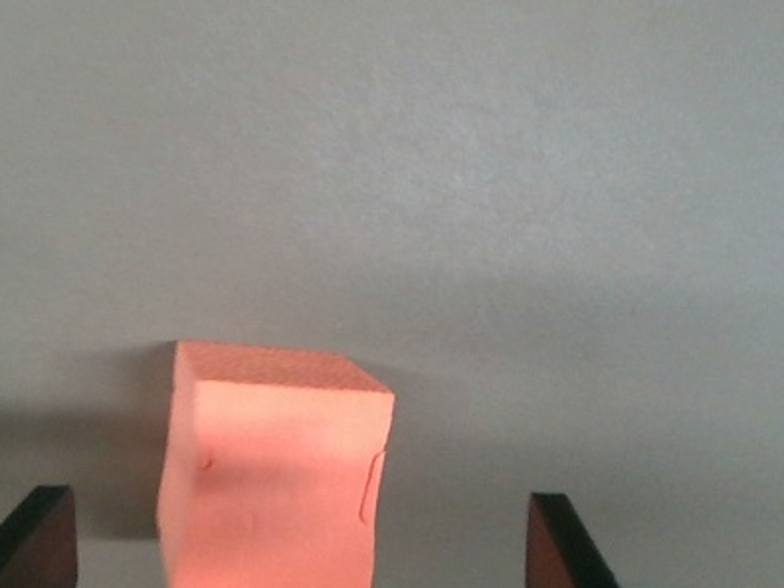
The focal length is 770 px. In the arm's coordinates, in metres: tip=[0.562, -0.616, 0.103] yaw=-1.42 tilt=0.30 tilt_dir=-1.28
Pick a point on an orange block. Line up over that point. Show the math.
Orange block: at (276, 472)
Where the gripper would land: (262, 467)
Error right in the picture ≈ 0.004 m
Error up in the picture ≈ -0.002 m
Picture right, in the arm's axes = (cos(yaw), sin(yaw)) = (cos(-1.42), sin(-1.42)) = (0.150, -0.989)
Picture up, in the arm's axes = (-sin(yaw), cos(yaw)) = (0.989, 0.150)
Move = error right * picture right + error up * picture up = 0.004 * (0.150, -0.989) + (-0.002) * (0.989, 0.150) = (-0.001, -0.004) m
Goal = tip + move = (0.562, -0.616) + (-0.001, -0.004) = (0.561, -0.620) m
Length of the move = sqrt((-0.001)^2 + (-0.004)^2) = 0.004 m
Already lined up (within 0.02 m)? 0.004 < 0.02, so yes
